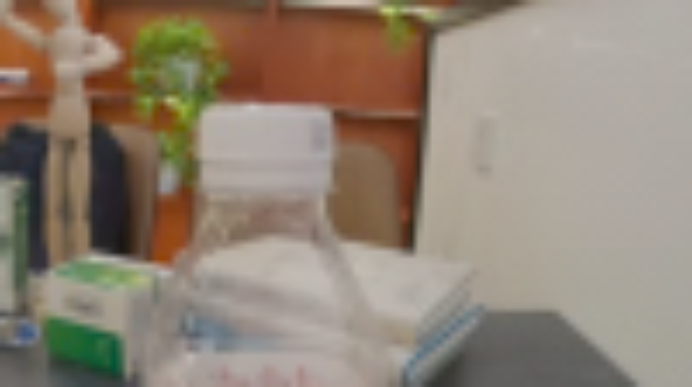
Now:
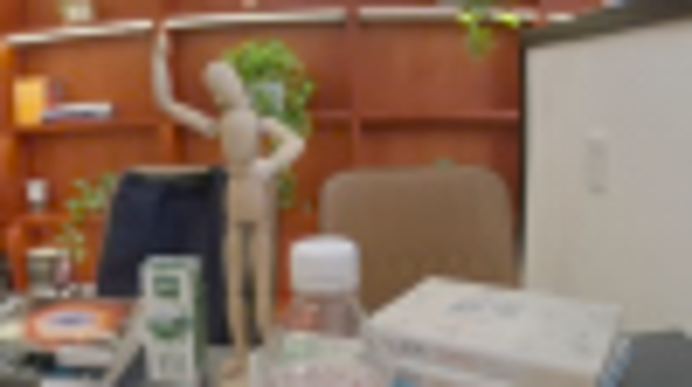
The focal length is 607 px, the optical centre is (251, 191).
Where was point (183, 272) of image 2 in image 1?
[5, 189]
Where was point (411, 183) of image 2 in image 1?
hidden
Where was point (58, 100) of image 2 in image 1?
out of view
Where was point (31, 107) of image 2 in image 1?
out of view
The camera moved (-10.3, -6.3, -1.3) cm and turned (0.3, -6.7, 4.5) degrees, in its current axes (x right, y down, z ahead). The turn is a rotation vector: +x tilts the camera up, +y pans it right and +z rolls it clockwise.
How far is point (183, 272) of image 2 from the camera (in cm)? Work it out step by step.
In image 1: (5, 189)
Lens distortion: too large to triangulate
Depth ≈ 58.5 cm
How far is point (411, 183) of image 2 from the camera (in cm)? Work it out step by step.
In image 1: hidden, so can't triangulate
Depth ≈ 115.0 cm
